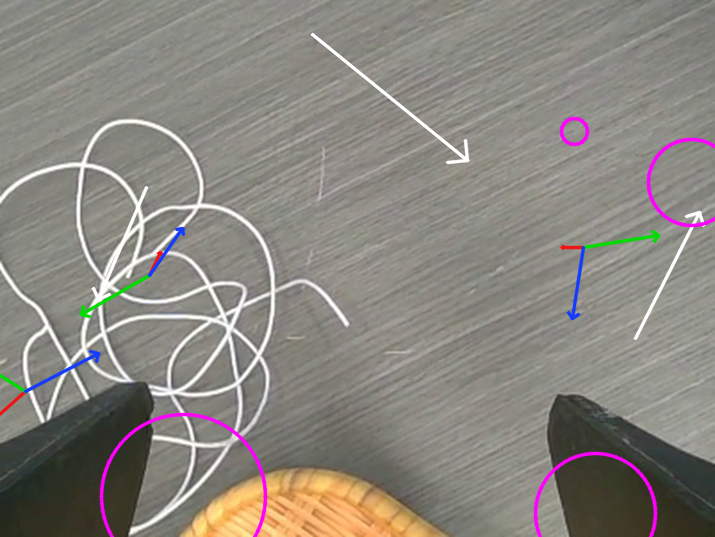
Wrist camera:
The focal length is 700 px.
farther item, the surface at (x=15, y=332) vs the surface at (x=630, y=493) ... surface at (x=15, y=332)
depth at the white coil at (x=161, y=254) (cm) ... 30.6
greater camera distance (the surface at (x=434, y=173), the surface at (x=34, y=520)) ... surface at (x=434, y=173)
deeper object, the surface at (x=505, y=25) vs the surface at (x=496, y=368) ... surface at (x=505, y=25)
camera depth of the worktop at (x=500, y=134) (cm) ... 33.9
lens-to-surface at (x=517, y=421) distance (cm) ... 29.7
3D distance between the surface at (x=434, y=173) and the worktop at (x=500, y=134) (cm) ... 3.7
